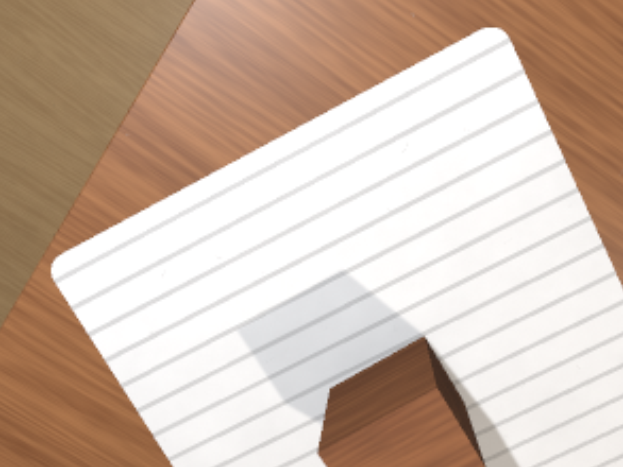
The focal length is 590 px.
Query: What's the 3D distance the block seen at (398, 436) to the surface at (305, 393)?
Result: approx 121 millimeters
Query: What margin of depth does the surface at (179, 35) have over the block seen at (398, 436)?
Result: Around 77 millimeters deeper.
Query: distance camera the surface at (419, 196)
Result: Maybe 427 millimeters.
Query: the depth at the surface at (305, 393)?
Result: The depth is 460 millimeters.
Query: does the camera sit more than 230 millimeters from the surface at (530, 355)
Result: yes
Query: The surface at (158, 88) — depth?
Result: 438 millimeters or so.
